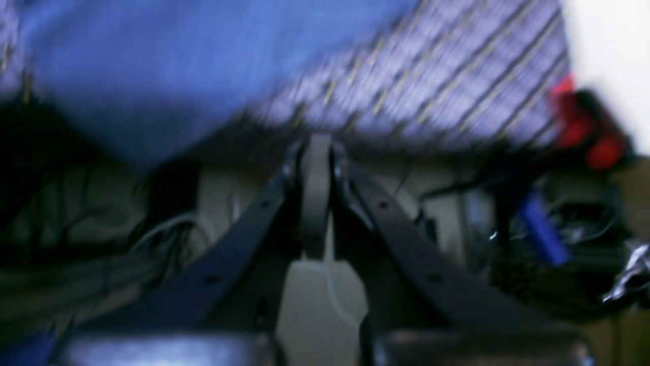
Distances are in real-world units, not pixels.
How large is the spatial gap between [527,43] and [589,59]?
81 millimetres

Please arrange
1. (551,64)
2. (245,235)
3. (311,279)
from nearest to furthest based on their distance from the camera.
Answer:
(245,235) < (551,64) < (311,279)

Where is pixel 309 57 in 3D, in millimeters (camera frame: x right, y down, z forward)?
(-11, -87, 193)

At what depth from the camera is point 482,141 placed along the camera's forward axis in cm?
23.3

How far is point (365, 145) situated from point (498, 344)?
188 mm

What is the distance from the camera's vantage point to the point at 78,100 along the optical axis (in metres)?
0.164

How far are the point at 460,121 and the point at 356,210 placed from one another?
0.176 metres

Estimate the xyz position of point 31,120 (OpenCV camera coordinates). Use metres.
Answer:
(-0.185, -0.040, 0.171)

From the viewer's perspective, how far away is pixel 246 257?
0.063 meters

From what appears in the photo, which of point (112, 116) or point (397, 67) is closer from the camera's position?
point (112, 116)

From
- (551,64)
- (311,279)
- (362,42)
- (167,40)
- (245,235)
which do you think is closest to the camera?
(245,235)

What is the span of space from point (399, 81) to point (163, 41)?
0.525ft

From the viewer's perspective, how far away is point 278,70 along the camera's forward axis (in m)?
0.186

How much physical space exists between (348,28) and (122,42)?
146mm

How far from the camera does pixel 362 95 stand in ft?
0.652

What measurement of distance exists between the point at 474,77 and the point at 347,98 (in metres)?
0.114

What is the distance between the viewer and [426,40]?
8.64 inches

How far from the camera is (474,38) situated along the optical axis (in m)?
0.231

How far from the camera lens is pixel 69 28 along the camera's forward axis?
0.157 m

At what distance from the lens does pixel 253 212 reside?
0.262ft

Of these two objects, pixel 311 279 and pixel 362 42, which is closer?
pixel 362 42

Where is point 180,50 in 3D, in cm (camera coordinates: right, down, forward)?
(-9.0, -8.3, 17.3)
